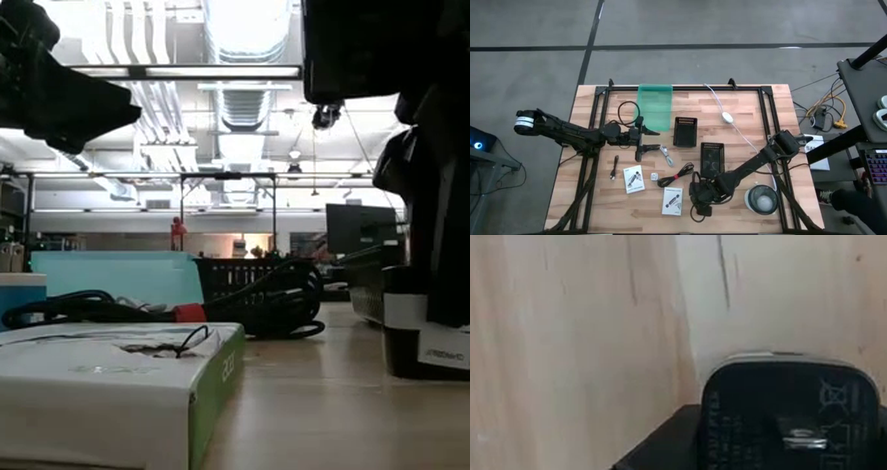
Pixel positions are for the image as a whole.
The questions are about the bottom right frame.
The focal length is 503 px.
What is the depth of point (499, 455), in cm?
13.0
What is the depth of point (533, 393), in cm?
13.0
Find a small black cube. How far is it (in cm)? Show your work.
Position in the image: (790, 449)
Edge pixels: (697, 448), (877, 448)
Apparent size = 877 − 697 = 180 px
Real size ≈ 3.2 cm
Depth = focal length × real size ÷ apparent size = 503 × 3.2 ÷ 180 = 8.9 cm
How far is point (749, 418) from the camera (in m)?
0.09
